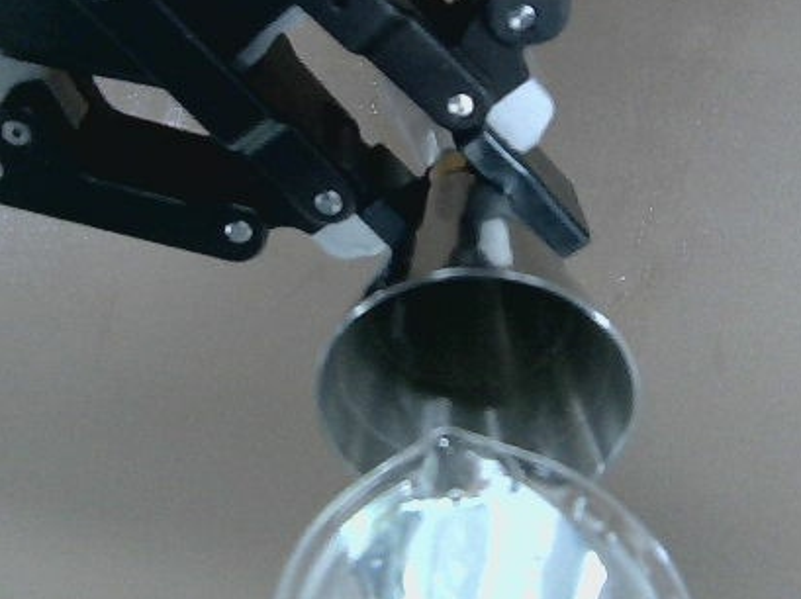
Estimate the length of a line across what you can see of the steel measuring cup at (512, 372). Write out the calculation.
Real size ≈ 4.4 cm
Endpoints: (371, 289), (624, 438)
Apparent size = √((624 − 371)² + (438 − 289)²) = 294 px
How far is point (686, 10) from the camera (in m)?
0.39
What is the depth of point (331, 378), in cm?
14.1
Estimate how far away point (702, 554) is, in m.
0.47
